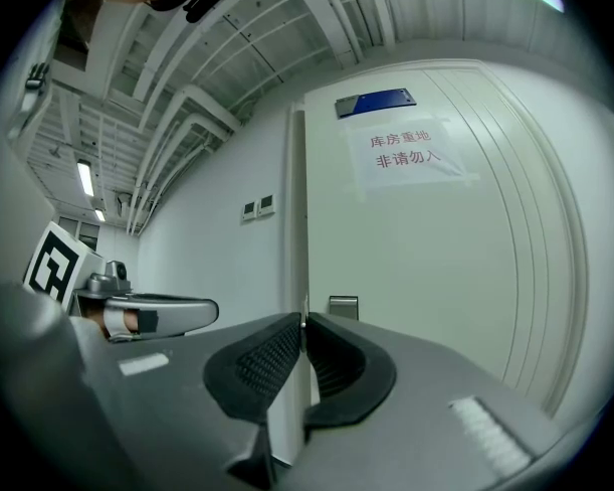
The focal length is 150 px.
the depth at point (363, 144)? (in metres) Format: JSON
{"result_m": 0.386}
From this vantage point, how far off is the lock plate at (343, 306)? (in metres) Format: JSON
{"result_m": 0.348}
Give me the difference in range between point (301, 107) and the paper sign at (407, 152), the first being farther. (in metres) Format: JSON
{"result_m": 0.267}
Which of these is closer to the viewer: point (237, 159) or point (357, 218)? Format: JSON
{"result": "point (357, 218)"}
Point (199, 157): how much farther than point (263, 108)? (in metres) Format: JSON
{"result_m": 0.395}
